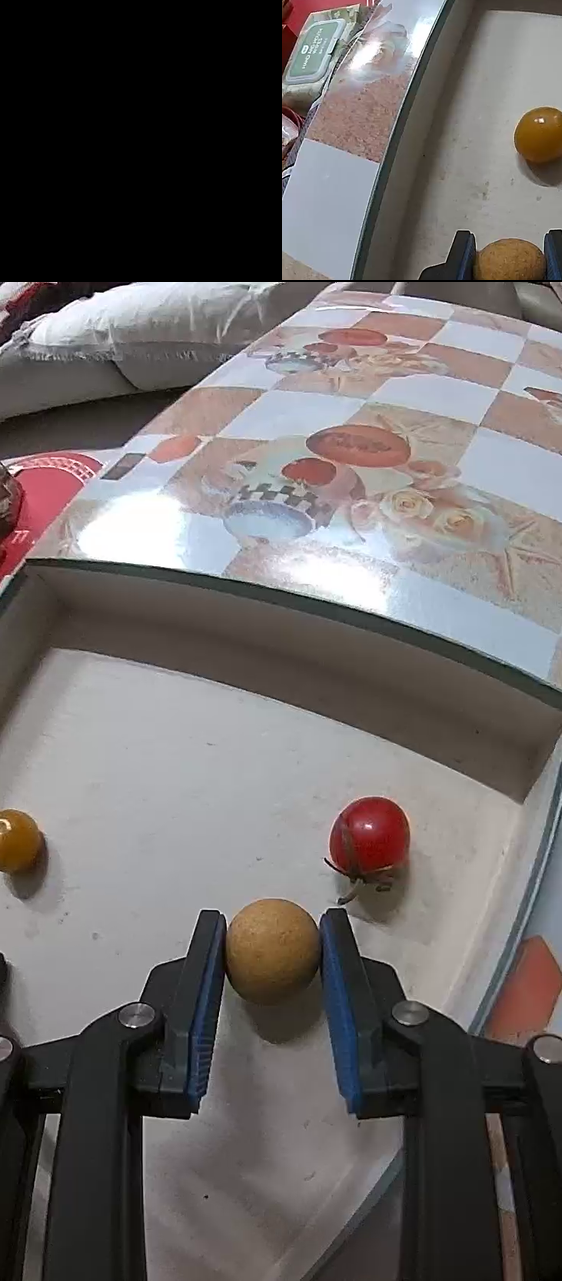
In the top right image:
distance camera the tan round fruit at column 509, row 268 10.0 centimetres
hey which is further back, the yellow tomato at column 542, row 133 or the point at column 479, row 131 The point at column 479, row 131
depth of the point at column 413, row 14 19.3 centimetres
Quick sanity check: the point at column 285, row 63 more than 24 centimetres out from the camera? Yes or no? Yes
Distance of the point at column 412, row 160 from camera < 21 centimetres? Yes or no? Yes
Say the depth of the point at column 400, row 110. 12.5 centimetres
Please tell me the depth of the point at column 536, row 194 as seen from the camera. 13.0 centimetres
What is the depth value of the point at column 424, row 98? 14.2 centimetres
